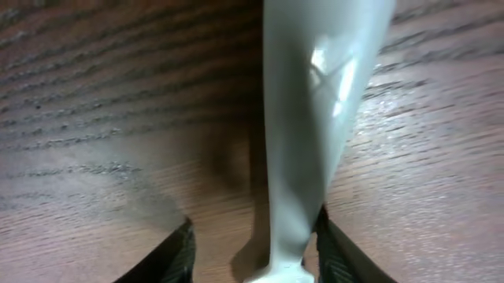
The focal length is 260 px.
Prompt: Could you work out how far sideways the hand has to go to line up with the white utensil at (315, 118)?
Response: 1.6 centimeters right

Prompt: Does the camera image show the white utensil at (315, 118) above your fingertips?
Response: yes

